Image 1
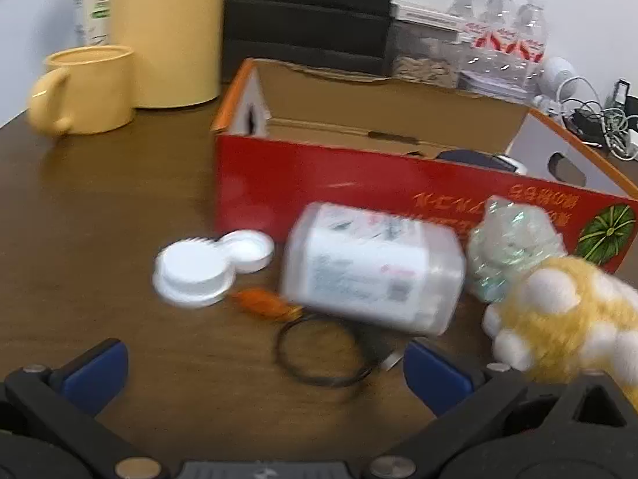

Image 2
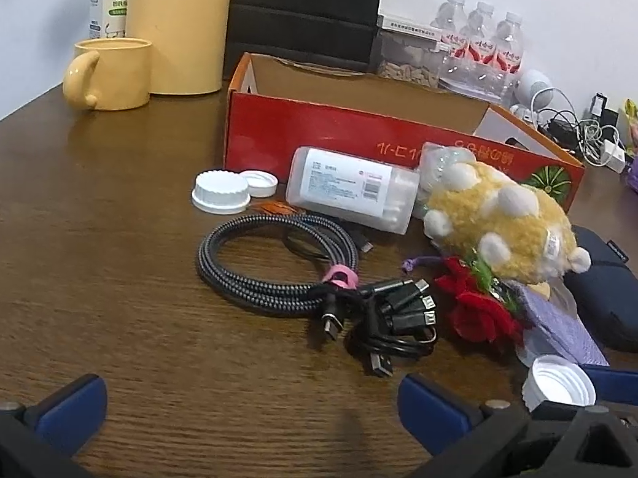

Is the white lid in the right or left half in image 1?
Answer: Left.
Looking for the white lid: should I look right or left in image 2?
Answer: Right.
